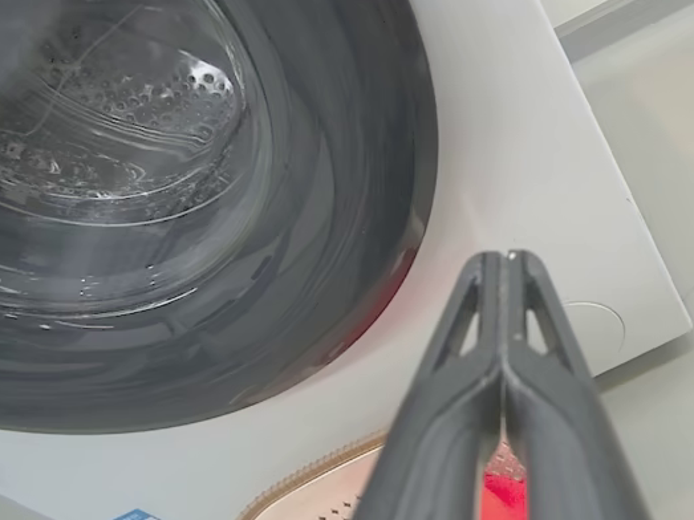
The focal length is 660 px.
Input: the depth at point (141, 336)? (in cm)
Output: I'd estimate 52.8 cm.
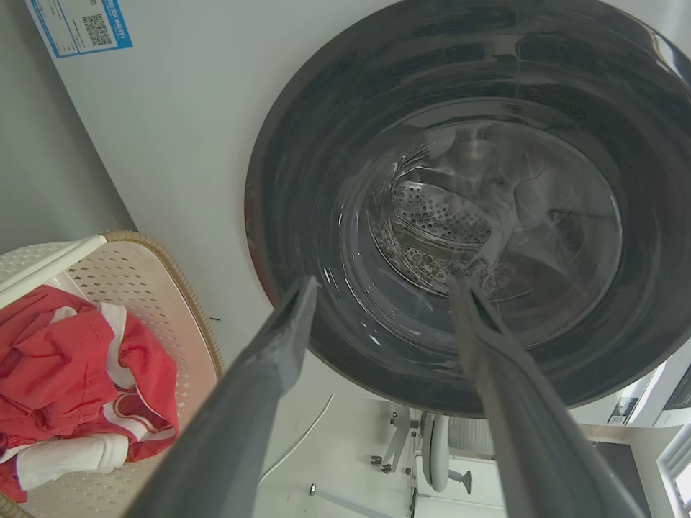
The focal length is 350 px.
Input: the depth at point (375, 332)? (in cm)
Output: I'd estimate 47.5 cm.
